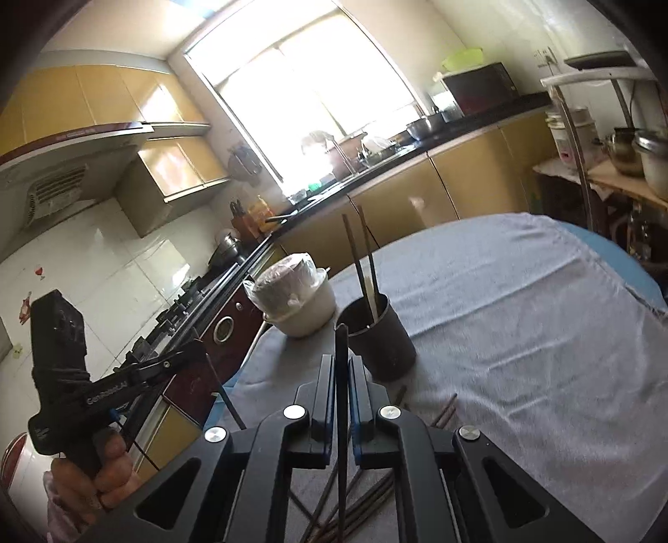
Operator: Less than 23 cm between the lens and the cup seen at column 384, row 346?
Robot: no
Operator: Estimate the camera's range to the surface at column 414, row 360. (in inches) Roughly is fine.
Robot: 14 in
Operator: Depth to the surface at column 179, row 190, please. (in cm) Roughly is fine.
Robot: 109 cm
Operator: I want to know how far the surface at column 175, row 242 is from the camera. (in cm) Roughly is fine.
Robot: 133 cm
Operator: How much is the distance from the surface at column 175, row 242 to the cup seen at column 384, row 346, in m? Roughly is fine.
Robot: 1.52 m
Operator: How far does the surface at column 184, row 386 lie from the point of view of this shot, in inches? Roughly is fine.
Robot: 20 in
